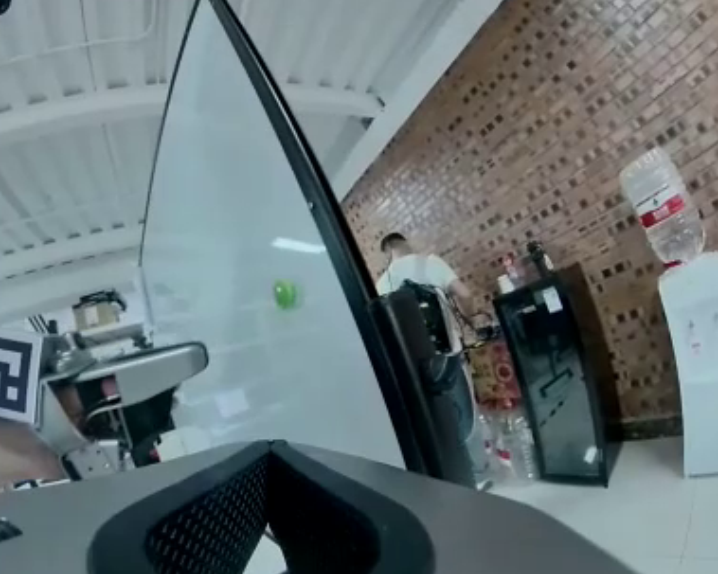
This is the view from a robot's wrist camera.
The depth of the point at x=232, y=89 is 0.33 meters.
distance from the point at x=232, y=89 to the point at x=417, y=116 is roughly 2.56 meters
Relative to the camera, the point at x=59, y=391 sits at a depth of 0.11 meters.
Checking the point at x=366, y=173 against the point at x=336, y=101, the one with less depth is the point at x=336, y=101.
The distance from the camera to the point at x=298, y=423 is 0.34 meters.
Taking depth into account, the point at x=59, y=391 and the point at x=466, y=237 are 2.62 meters apart.
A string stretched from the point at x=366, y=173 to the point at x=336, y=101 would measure 0.86 meters.
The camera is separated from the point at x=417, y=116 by 2.45 meters.
